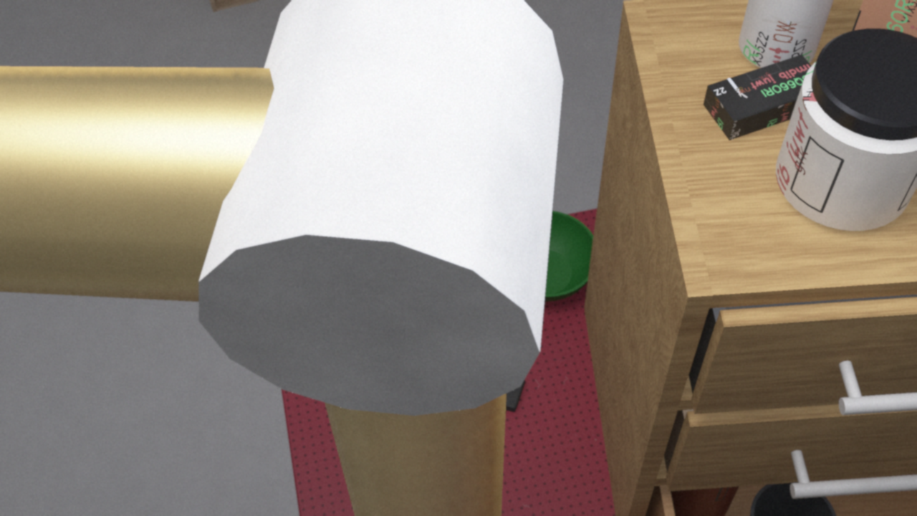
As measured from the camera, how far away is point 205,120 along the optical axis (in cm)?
31.7

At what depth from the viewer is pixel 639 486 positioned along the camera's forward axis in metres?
0.87

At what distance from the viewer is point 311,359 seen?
32.6 cm

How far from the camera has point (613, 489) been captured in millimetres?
1002

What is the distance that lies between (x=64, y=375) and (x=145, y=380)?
146 mm

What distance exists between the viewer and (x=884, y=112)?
0.58 metres

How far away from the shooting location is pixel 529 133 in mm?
318

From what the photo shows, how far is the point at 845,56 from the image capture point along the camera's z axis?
1.991ft

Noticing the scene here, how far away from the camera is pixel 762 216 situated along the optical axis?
66.7 cm

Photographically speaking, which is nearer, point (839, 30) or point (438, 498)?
point (438, 498)

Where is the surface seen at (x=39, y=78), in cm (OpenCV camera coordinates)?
(-13.5, -5.8, 34.2)

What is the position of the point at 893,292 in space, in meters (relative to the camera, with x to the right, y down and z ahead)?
(0.263, 0.021, 0.644)

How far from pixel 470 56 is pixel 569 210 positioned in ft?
5.69

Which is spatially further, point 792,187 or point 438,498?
point 792,187

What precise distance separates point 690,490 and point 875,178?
15.40 inches

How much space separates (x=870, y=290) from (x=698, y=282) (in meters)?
0.10
